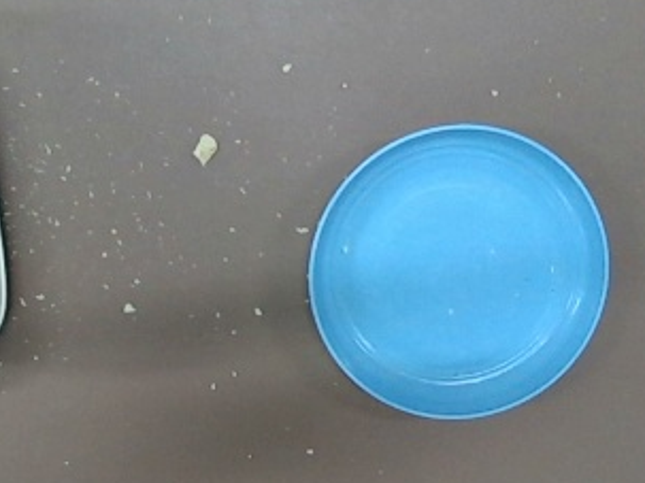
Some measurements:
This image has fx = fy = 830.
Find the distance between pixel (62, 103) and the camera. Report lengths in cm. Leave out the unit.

54.5

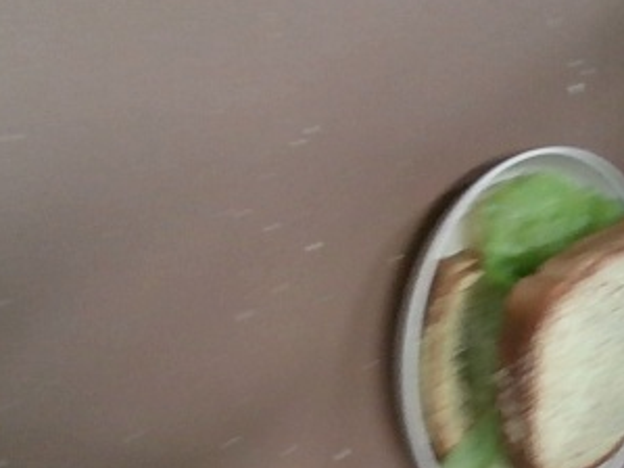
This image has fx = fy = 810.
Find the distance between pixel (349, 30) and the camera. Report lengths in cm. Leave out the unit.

36.4

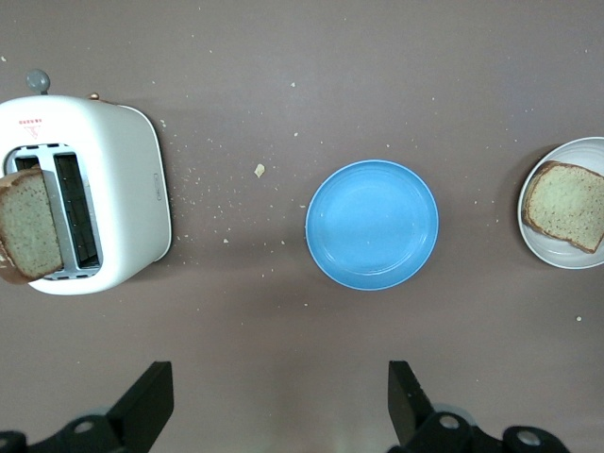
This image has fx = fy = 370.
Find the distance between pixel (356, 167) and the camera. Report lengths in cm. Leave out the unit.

53.6

